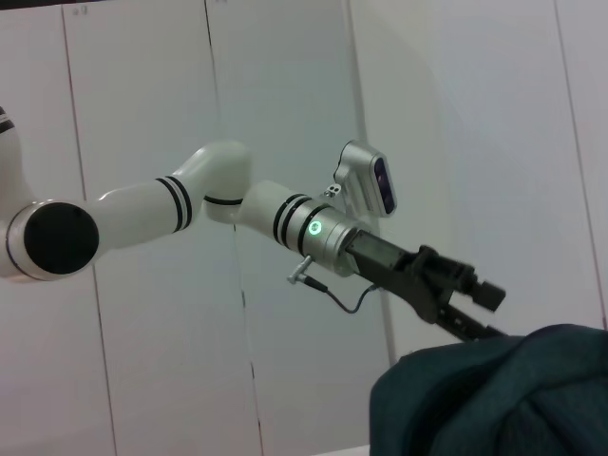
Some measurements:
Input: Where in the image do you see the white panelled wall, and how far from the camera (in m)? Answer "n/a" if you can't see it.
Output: column 143, row 361, 1.49 metres
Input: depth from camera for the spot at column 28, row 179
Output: 1.48 metres
